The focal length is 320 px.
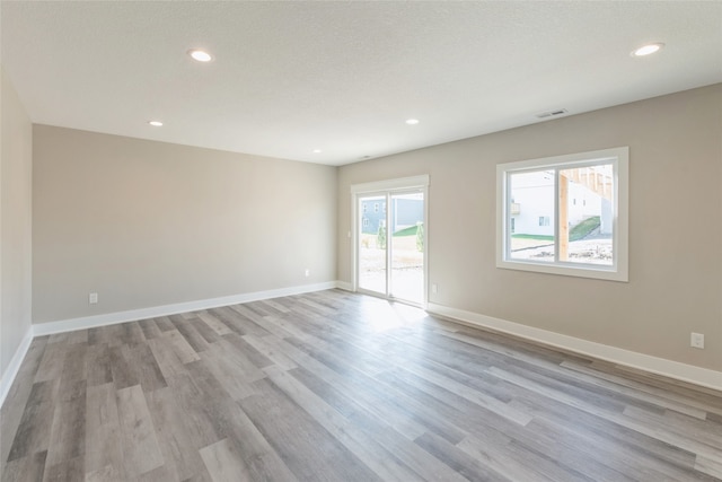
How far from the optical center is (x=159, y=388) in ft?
8.96

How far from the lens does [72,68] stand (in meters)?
2.49

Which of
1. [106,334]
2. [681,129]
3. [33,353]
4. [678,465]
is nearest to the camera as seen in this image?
[678,465]

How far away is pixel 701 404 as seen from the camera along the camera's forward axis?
8.23 feet

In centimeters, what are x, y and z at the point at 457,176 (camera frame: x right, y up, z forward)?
(137, 91, 461)

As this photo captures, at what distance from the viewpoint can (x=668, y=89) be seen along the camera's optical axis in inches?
112

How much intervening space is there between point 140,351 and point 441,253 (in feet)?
13.0

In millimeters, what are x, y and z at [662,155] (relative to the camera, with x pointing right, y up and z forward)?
(2771, 787, 2980)

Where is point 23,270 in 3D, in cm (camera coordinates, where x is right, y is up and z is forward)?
(-355, -31, 341)

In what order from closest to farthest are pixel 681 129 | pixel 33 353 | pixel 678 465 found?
pixel 678 465 → pixel 681 129 → pixel 33 353

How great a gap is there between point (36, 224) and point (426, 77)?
15.6 feet

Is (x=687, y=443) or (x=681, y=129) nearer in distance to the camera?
(x=687, y=443)

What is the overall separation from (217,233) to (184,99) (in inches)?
101

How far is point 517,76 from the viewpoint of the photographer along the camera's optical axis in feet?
8.52

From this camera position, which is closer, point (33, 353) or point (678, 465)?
point (678, 465)

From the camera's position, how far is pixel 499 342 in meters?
3.76

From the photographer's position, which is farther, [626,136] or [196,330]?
[196,330]

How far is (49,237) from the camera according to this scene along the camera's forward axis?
157 inches

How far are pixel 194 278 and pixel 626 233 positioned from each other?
560 cm

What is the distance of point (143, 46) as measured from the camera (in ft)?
7.19

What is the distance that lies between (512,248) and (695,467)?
260cm

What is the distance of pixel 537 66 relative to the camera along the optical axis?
2434 mm

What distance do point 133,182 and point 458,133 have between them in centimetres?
450
